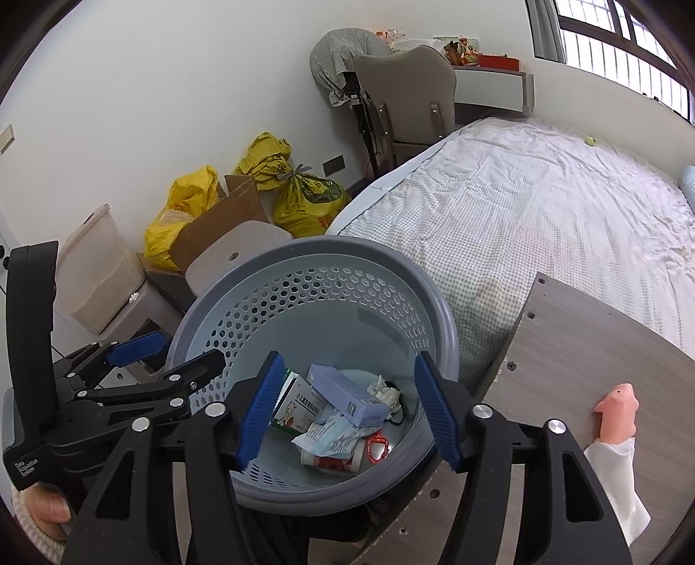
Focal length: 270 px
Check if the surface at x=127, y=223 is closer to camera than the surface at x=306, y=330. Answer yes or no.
no
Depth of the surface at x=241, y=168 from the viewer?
~102.9 centimeters
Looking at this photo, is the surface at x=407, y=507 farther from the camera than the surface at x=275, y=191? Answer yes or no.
no
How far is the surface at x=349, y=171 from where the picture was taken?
~157.8 centimeters
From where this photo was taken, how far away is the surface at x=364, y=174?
~167.7 centimeters
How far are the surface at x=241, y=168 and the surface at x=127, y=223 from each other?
~56.0 centimeters
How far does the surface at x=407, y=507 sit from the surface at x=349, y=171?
~172.3 centimeters
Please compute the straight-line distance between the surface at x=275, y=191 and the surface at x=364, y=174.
~74.9 centimeters
